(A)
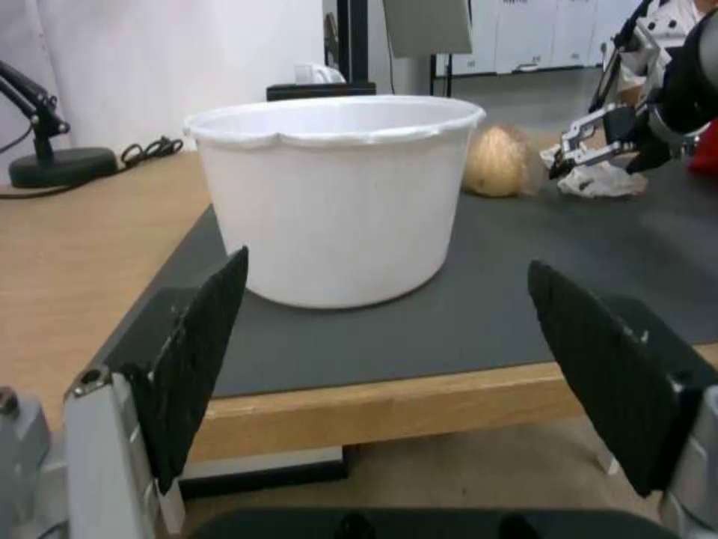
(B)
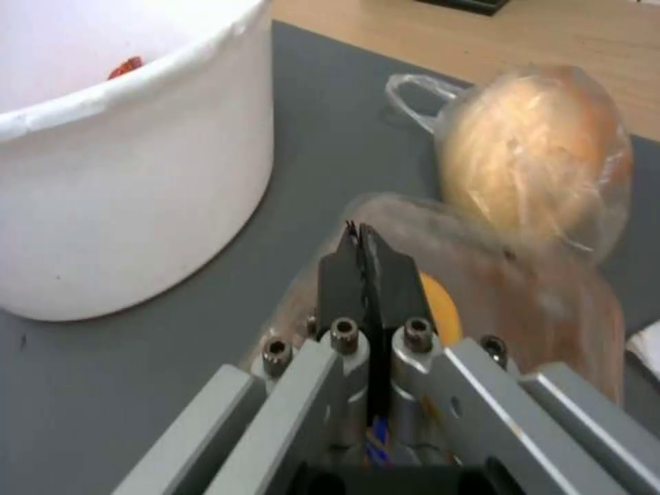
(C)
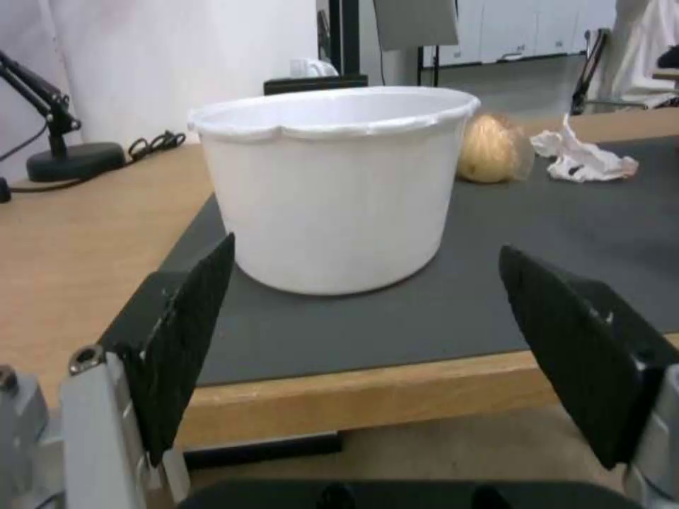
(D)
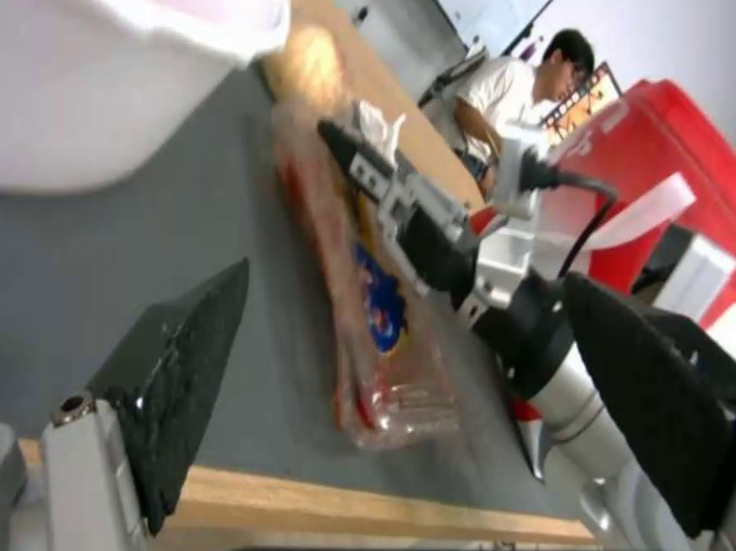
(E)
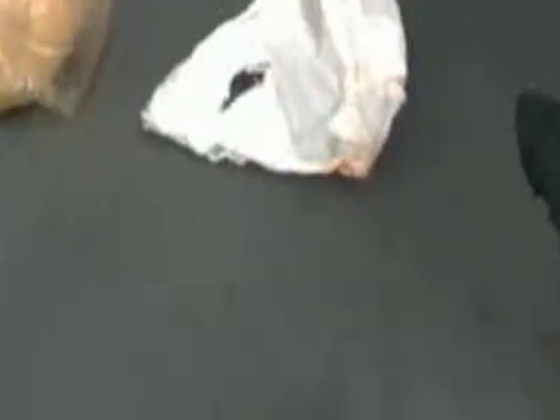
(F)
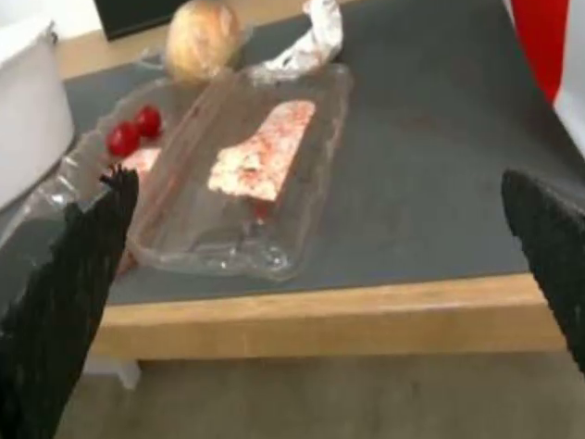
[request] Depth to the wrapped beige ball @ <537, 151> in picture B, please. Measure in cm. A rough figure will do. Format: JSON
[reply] {"answer_cm": 16}
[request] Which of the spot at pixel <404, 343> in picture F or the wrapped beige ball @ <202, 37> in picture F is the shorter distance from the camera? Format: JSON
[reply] {"answer": "spot at pixel <404, 343> in picture F"}
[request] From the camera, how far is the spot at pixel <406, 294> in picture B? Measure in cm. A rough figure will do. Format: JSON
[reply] {"answer_cm": 11}
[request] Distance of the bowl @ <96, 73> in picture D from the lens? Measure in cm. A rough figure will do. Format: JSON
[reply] {"answer_cm": 12}
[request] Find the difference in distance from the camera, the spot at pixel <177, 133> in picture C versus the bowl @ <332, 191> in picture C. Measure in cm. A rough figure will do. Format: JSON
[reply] {"answer_cm": 56}
